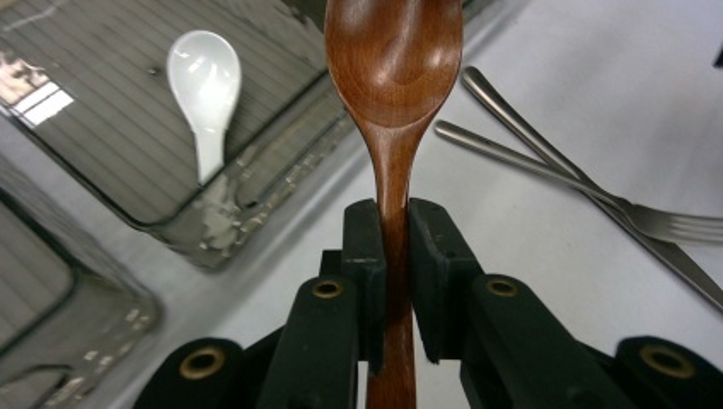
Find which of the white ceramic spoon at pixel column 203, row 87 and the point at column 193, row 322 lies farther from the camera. white ceramic spoon at pixel column 203, row 87
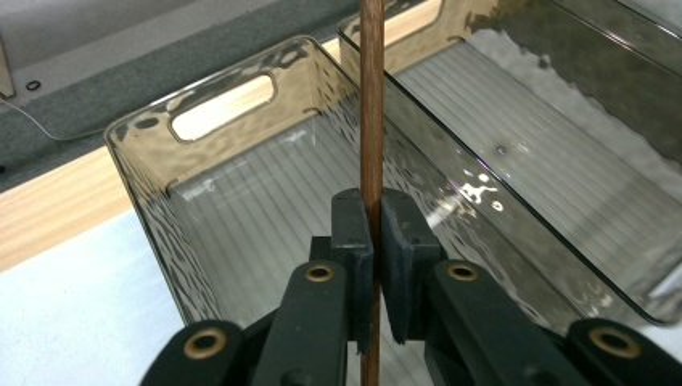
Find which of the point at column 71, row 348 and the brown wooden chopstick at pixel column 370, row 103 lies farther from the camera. point at column 71, row 348
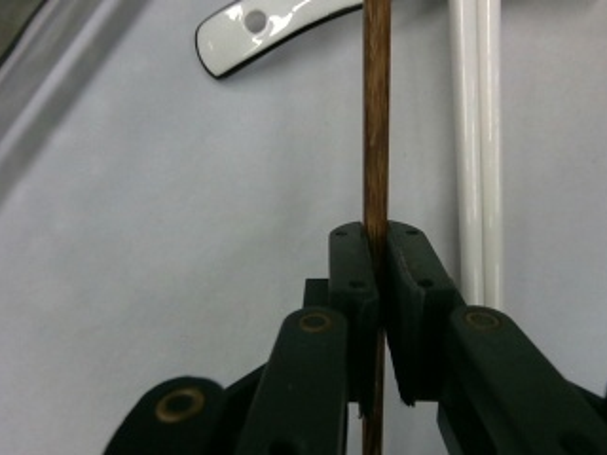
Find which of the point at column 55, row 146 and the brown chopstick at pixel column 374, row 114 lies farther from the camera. point at column 55, row 146
